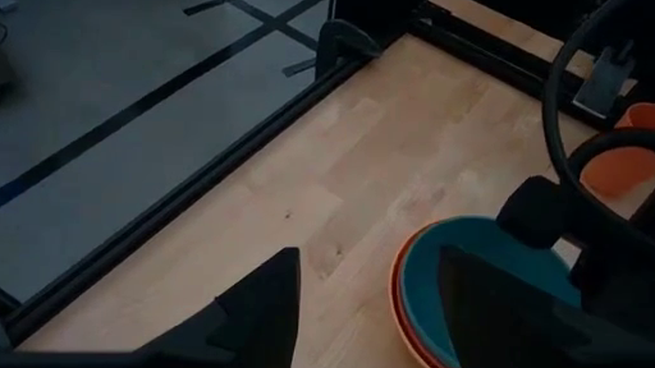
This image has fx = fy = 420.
Question: How far apart, point to point, are point (535, 87) and point (403, 133) (centimetres)?
Answer: Around 23.8 centimeters

Question: Depth reading at point (393, 109) (centimetres)?
Answer: Around 58.7 centimeters

Question: Answer this for the image: point (62, 114) closer to the camera than point (425, 352)? Yes or no?
Answer: No

Question: What is the depth value of point (535, 87) (centimetres)?
Answer: Around 62.9 centimeters

Question: How far away does point (403, 133) sit from the point where this was shot (centimetres)?
Answer: Around 56.1 centimeters

Question: What's the z-distance of point (482, 82) from the camera (centimetres)?
Answer: Around 64.2 centimeters

Question: Please tell me the depth of point (617, 105) as seen from the camera. (in centimetres)
Answer: Around 61.0 centimeters

